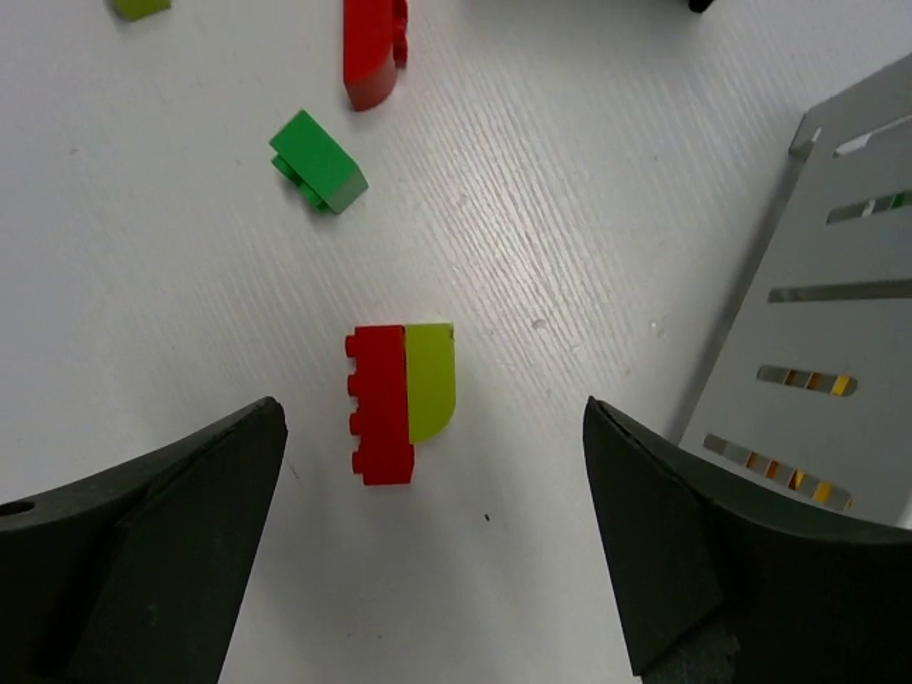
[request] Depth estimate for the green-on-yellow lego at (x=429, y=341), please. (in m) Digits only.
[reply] 0.221
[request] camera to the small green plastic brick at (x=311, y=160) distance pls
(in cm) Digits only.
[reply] 21.7
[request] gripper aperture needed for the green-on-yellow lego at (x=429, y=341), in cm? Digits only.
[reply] 1.9
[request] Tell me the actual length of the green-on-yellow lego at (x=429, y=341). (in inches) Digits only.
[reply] 1.7
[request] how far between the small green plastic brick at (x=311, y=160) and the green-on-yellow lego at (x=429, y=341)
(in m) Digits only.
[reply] 0.084
